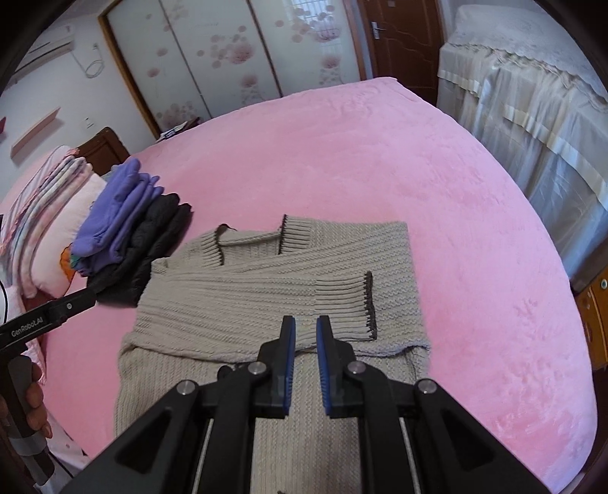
In camera coordinates, the spot at (148, 385) has a depth of 10.8 in.
In camera coordinates, the spot at (200, 159) has a depth of 30.8 in.
In camera coordinates, the spot at (435, 291) has a depth of 10.6 in.
In camera coordinates, the spot at (136, 171) has a depth of 16.1 in.
In camera coordinates, the spot at (184, 402) has a depth of 2.3 in.
In camera coordinates, the spot at (249, 153) has a depth of 26.0 in.
The spot at (259, 106) has a depth from the camera of 42.4 in.
